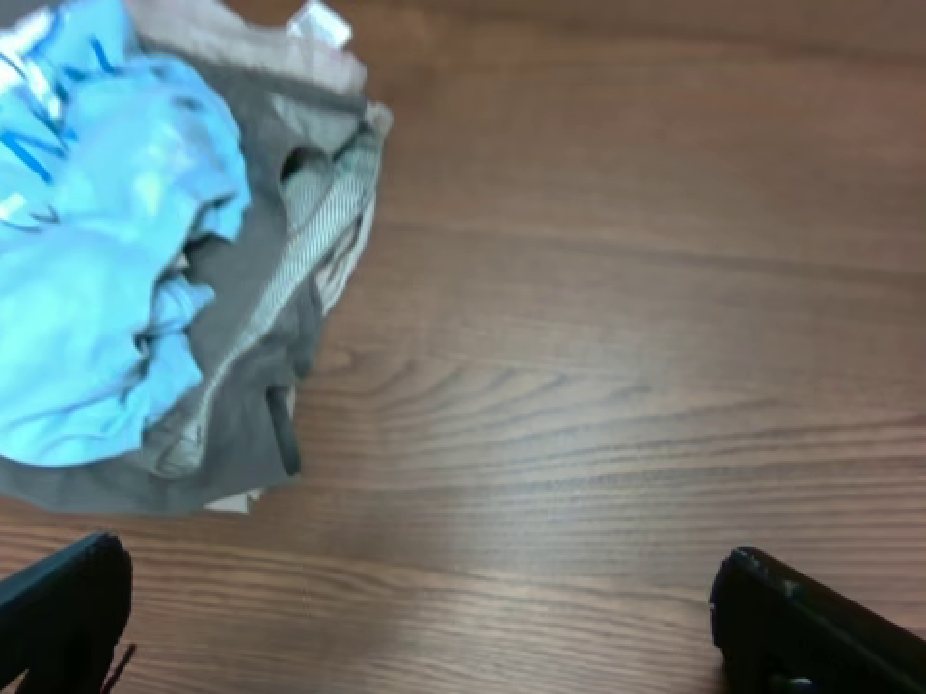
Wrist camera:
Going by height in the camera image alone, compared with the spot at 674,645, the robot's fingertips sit higher.
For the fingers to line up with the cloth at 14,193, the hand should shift 20.2 cm to the left.
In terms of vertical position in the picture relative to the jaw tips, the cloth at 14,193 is further up.
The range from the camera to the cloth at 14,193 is 30.5 cm.
